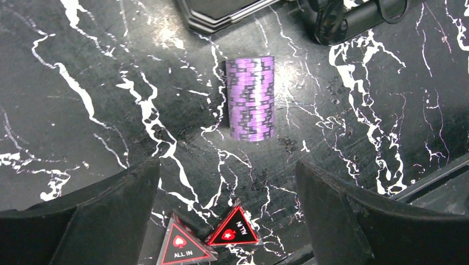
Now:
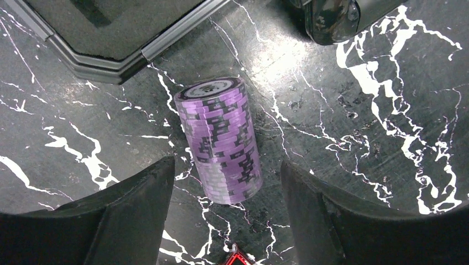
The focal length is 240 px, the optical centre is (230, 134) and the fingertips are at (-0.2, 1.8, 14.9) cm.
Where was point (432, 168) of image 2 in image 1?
[387, 154]
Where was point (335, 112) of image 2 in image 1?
[325, 97]
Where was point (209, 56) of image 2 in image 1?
[247, 40]
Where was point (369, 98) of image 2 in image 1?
[348, 90]
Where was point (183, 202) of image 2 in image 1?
[206, 152]
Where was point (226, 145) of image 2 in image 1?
[259, 93]
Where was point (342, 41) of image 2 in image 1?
[334, 44]
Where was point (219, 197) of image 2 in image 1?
[246, 136]
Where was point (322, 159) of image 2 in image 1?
[312, 133]
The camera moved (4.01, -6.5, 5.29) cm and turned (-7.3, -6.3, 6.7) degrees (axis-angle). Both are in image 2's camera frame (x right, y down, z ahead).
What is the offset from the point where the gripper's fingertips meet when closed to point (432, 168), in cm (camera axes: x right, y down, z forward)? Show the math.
Match in image 1: (387, 154)
Lens distortion: small
With the camera's turn undone = (387, 154) rotated by (7.3, 6.3, -6.7) degrees = (428, 102)
Shift in y = 102 - 168 = -66 px
Pixels from centre = 102 - 134 = -32 px
Depth = (focal length · move down - pixels from centre · move ahead) / shift = (240 · (-6.5) - (-32) · 5.29) / (-66) = (-1560 - (-169.28)) / (-66) = -1390.72 / (-66) = 21.1 cm
Right of the camera ≈ 18.1 cm
Down from the camera ≈ 3.0 cm
From the fingertips = (right, down, depth) - fingertips = (18.1, 3.0, 21.1) - (-0.2, 1.8, 14.9) = (18.3, 1.2, 6.2) cm
Between the fingers? no
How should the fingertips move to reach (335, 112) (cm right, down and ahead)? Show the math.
Match in image 1: (325, 97)
Lens distortion: small
With the camera's turn undone = (325, 97) rotated by (7.3, 6.3, -6.7) degrees = (353, 49)
Shift in y = 49 - 112 = -63 px
Pixels from centre = 49 - 134 = -85 px
Depth = (focal length · move down - pixels from centre · move ahead) / shift = (240 · (-6.5) - (-85) · 5.29) / (-63) = (-1560 - (-449.65)) / (-63) = -1110.35 / (-63) = 17.6 cm
Right of the camera = (x - centre x) · depth / focal length = (335 - 230) · 17.6 / 240 = 7.7 cm
Down from the camera = (y - centre y) · depth / focal length = (112 - 134) · 17.6 / 240 = -1.6 cm
From the fingertips = (right, down, depth) - fingertips = (7.7, -1.6, 17.6) - (-0.2, 1.8, 14.9) = (7.9, -3.4, 2.7) cm
Between the fingers? no
